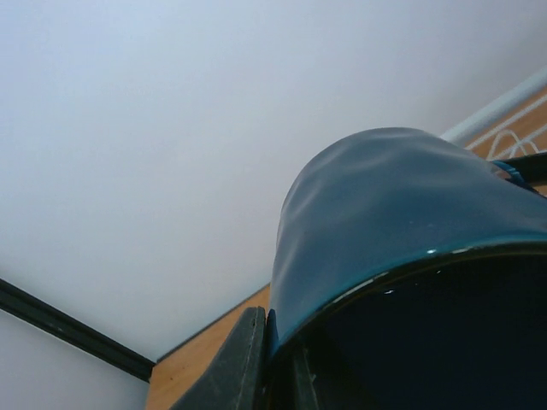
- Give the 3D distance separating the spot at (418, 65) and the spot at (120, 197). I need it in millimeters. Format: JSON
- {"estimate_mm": 472}
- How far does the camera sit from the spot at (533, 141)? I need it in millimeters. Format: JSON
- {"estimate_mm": 434}
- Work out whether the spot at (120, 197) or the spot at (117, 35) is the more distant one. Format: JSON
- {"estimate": "spot at (120, 197)"}
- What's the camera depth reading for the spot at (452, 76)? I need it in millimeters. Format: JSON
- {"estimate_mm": 466}
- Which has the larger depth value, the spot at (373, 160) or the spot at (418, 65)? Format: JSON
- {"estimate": "spot at (418, 65)"}
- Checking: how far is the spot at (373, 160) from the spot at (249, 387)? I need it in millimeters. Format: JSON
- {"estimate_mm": 62}
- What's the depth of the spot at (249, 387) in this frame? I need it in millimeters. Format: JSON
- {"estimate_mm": 56}
